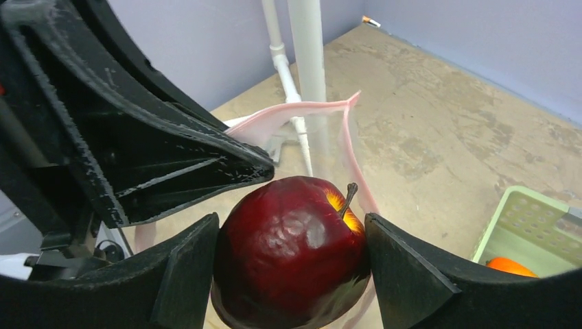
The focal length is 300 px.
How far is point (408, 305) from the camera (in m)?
0.093
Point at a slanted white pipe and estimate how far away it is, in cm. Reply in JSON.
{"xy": [308, 37], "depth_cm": 23.7}
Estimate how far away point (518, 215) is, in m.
0.388
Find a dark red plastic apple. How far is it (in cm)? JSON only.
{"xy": [292, 260], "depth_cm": 11.1}
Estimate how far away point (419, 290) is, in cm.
8.5
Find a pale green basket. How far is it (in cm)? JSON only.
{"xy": [532, 233], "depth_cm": 39.3}
